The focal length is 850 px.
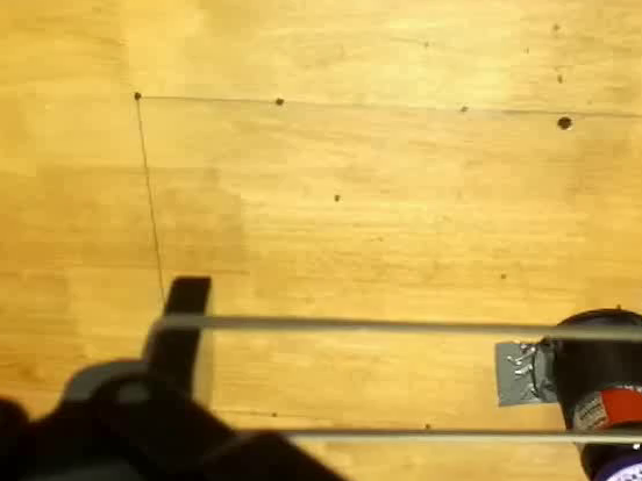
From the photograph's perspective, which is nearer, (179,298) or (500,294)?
(179,298)

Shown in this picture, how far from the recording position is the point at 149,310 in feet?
2.376

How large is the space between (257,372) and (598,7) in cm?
40.0

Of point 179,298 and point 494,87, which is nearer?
point 179,298

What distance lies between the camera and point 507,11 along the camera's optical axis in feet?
1.831

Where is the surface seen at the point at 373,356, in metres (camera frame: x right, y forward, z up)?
(0.043, 0.720, -0.096)

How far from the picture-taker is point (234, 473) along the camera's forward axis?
92mm

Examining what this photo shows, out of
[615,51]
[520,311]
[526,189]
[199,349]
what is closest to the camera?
[199,349]

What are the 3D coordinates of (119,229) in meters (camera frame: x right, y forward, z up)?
(-0.163, 0.681, 0.009)

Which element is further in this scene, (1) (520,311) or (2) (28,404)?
(2) (28,404)

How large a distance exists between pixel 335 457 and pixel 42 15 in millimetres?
458

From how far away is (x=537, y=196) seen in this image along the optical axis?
63.3cm

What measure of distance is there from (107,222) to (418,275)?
250mm

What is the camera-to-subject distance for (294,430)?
75.7 cm

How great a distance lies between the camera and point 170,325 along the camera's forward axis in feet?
0.449

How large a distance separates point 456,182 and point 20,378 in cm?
44.1

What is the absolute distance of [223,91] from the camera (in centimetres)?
60.5

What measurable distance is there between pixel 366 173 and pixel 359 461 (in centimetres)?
29.4

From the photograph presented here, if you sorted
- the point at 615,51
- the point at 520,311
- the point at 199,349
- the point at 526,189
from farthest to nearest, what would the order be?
the point at 520,311, the point at 526,189, the point at 615,51, the point at 199,349

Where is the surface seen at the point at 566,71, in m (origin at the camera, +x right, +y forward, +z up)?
(0.165, 0.578, 0.114)

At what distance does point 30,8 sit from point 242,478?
55.9 cm

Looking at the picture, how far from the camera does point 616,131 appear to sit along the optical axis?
0.600 meters

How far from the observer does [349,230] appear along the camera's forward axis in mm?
660
